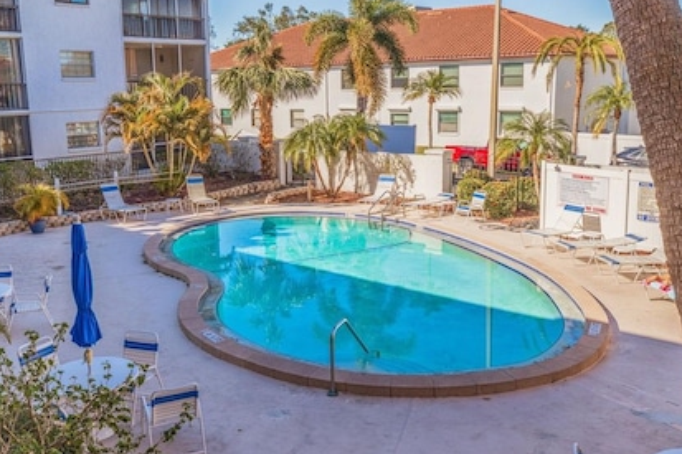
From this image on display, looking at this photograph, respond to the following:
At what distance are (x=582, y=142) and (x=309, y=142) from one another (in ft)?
47.6

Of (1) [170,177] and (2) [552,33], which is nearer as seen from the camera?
(1) [170,177]

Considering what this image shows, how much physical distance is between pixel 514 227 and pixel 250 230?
7.61 m

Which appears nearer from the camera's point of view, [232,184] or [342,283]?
[342,283]

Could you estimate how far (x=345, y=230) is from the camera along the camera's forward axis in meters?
20.2

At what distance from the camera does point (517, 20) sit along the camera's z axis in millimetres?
37888

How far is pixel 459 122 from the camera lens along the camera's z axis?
35.9 meters

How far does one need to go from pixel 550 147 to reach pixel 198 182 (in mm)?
10940

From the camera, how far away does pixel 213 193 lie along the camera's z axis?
77.2 ft

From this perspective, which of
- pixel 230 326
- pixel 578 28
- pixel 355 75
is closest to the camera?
pixel 230 326

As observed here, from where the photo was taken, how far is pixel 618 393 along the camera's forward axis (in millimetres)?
8896

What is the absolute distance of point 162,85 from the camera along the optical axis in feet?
75.1

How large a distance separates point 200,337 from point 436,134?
28.1 metres

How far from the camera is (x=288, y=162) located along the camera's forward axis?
1012 inches

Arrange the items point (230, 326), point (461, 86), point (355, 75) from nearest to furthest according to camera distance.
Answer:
point (230, 326) < point (355, 75) < point (461, 86)

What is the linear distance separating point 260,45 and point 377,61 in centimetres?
421

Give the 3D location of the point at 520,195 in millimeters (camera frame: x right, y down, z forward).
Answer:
(5304, -929, 20274)

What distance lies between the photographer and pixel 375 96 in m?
25.3

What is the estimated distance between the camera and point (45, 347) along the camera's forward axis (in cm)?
842

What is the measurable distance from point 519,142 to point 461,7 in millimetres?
24304

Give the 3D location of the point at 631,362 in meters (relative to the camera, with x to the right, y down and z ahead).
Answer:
(4.15, 1.93, 9.90)

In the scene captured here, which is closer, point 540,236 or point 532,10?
point 540,236

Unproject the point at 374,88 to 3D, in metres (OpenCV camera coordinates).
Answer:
(1.20, -5.05, 24.86)
